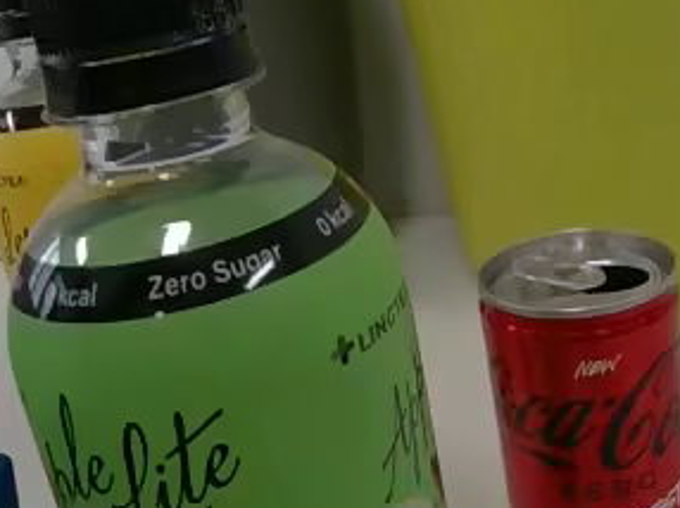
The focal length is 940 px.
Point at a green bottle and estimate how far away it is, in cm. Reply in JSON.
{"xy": [219, 376], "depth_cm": 12.0}
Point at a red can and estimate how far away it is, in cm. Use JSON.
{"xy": [588, 359], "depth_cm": 22.9}
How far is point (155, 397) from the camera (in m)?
0.121
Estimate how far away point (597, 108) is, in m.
0.376
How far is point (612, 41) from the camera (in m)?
0.363
